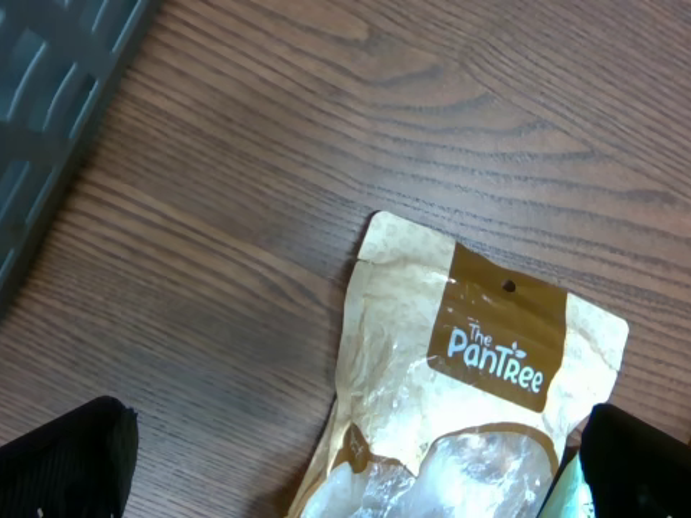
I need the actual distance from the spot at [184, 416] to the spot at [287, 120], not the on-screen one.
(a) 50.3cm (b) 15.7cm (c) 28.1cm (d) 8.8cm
(b)
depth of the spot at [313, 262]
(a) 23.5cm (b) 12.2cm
(a)
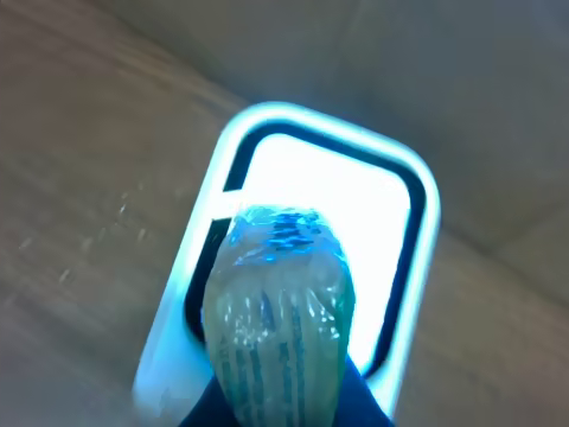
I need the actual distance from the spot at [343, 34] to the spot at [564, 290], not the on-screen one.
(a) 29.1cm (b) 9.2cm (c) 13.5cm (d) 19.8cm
(d)
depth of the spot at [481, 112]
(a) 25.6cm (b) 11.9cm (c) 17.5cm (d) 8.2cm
(c)
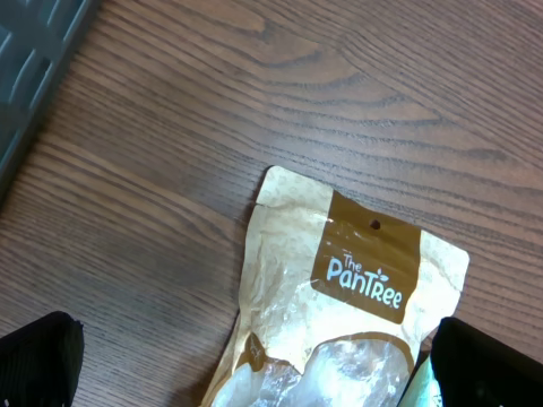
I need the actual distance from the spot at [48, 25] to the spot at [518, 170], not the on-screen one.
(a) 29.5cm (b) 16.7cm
(a)
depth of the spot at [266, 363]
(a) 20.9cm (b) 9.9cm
(a)
